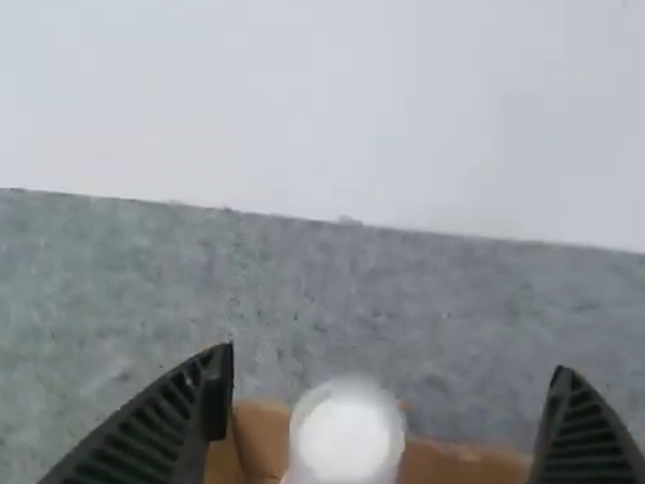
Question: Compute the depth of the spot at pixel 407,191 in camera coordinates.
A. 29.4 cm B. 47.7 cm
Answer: B

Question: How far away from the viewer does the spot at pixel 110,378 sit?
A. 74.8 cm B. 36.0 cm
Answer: B

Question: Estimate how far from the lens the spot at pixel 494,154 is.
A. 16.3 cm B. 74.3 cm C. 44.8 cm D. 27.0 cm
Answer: C

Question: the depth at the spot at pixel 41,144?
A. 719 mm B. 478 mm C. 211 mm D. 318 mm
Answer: B

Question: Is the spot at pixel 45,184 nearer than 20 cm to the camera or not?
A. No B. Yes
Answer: A

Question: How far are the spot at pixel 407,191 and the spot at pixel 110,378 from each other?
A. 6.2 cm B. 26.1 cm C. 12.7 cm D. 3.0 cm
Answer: B

